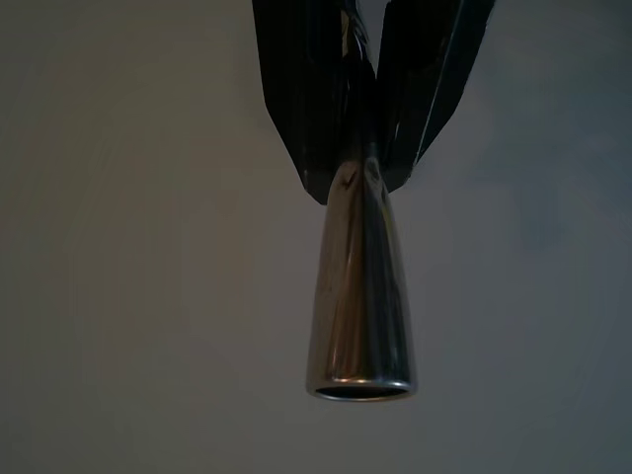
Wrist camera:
Along the camera's viewing axis, the spot at pixel 420,109 is 7.2 cm out.
